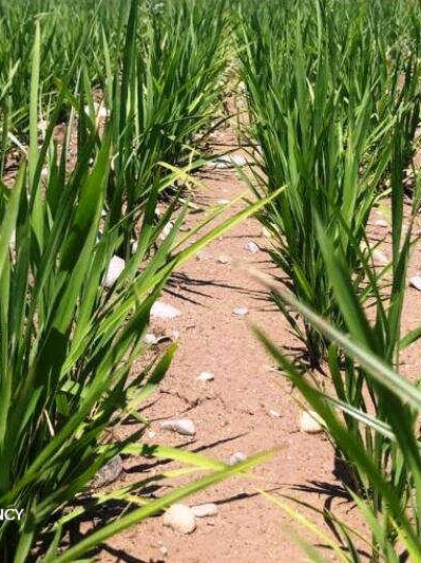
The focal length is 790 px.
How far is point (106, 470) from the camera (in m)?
1.21
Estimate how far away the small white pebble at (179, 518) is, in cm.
112.4
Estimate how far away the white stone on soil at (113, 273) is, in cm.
182.5
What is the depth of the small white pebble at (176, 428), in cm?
134.9
